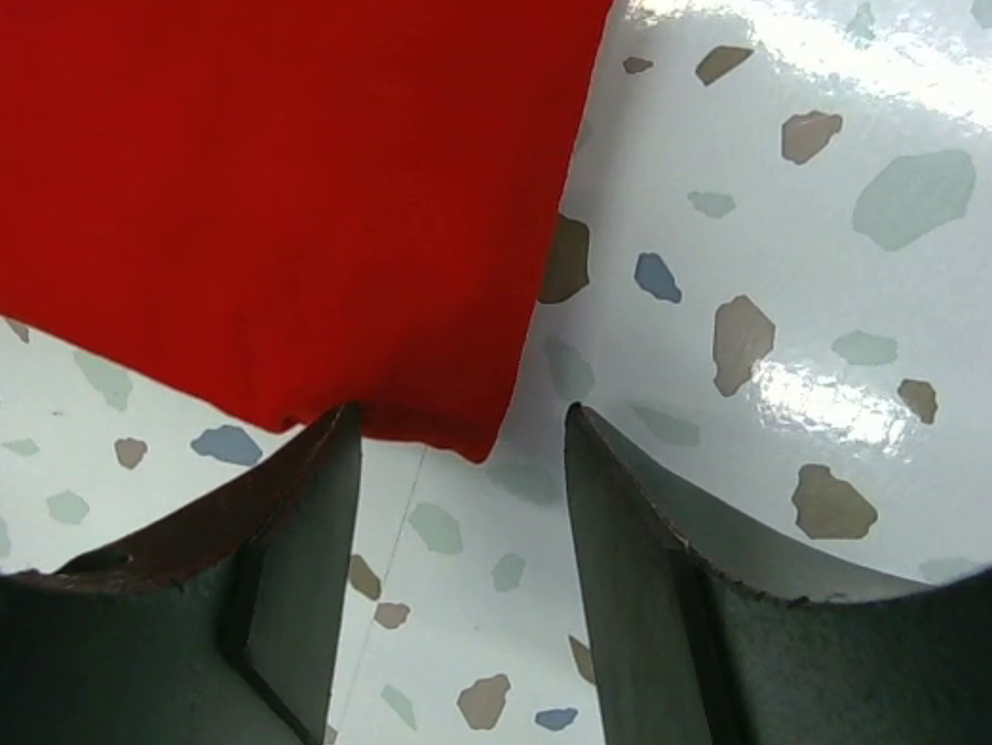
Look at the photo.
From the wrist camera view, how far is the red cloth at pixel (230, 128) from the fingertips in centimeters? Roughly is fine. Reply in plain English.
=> The red cloth at pixel (230, 128) lies roughly 8 cm from the fingertips.
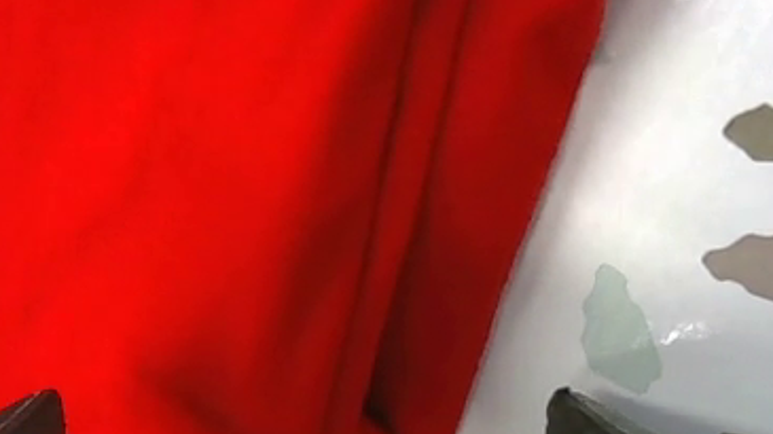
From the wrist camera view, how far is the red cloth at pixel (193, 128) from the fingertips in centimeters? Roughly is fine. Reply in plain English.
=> The red cloth at pixel (193, 128) lies roughly 6 cm from the fingertips.
